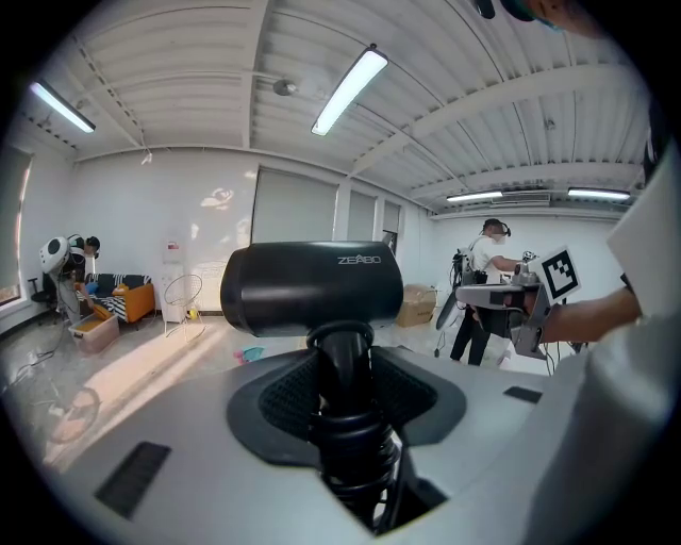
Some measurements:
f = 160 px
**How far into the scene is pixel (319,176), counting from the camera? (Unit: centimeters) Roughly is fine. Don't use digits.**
Two hundred seventy-three centimetres.

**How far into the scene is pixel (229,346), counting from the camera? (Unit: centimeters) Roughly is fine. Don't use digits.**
One hundred fifty-three centimetres.

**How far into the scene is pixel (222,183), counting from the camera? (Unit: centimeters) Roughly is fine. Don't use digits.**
One hundred ninety-seven centimetres.

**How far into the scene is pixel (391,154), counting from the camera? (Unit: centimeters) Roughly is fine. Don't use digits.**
Two hundred twenty-six centimetres.

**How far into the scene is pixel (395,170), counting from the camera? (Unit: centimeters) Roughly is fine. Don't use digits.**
Two hundred seventy-four centimetres.

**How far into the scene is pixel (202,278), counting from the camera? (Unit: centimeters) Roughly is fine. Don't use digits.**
One hundred ninety-nine centimetres.

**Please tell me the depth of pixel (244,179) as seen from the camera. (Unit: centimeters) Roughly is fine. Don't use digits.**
Two hundred twelve centimetres.

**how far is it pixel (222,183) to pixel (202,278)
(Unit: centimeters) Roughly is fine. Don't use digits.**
One hundred forty-nine centimetres.

